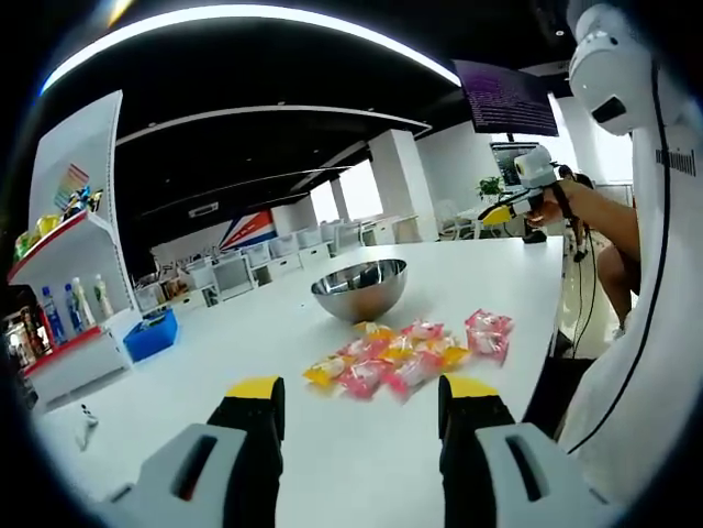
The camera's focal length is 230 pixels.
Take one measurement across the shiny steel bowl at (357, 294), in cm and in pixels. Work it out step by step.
True size ≈ 15.9 cm
Edge pixels: (321, 304), (405, 280)
Size in the image = √((405 − 321)² + (304 − 280)²) = 87 px
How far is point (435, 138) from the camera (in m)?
4.470
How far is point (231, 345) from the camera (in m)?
0.481
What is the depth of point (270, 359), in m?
0.390
